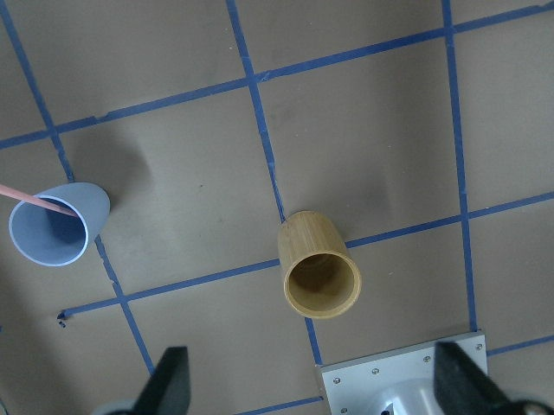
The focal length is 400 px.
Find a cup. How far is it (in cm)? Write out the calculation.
Position in the image: (53, 238)
Endpoints: (16, 247), (108, 201)
Span in pixels = sqrt((108 - 16)^2 + (247 - 201)^2) = 103 px
True span ≈ 11.0 cm
Depth = focal length * true span / span in pixels = 400 * 11.0 / 103 = 42.7 cm
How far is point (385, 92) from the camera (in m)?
0.485
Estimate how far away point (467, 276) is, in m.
0.574
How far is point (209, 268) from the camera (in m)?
0.547
